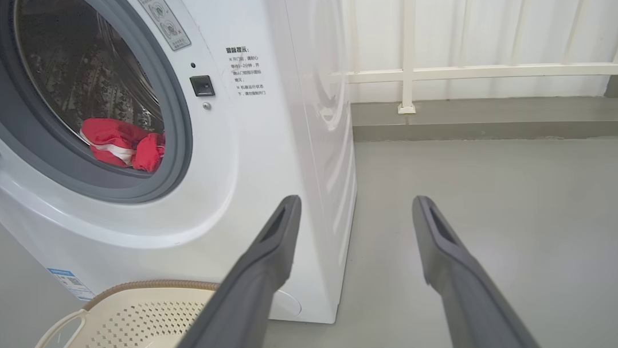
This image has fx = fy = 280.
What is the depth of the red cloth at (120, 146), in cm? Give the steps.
True size ≈ 7.6 cm
Edge pixels: (115, 165), (127, 123)
Apparent size = √((127 − 115)² + (165 − 123)²) = 44 px
Distance = focal length × true size / apparent size = 280 × 7.6 / 44 = 48.4 cm
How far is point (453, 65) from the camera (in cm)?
120.1
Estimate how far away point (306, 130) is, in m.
0.36
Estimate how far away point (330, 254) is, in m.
0.50
